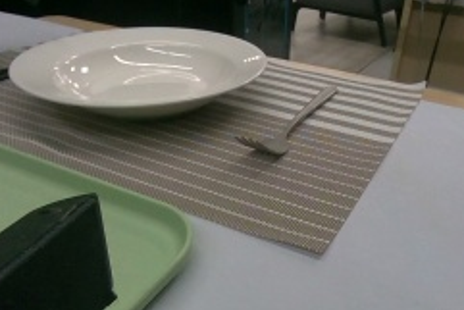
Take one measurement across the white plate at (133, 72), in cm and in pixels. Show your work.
Actual size: about 19.7 cm
Edge pixels: (10, 72), (260, 72)
Size in pixels = 260 - 10 = 250 px
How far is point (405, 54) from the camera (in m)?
1.458
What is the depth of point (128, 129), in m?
0.333
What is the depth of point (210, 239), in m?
0.233
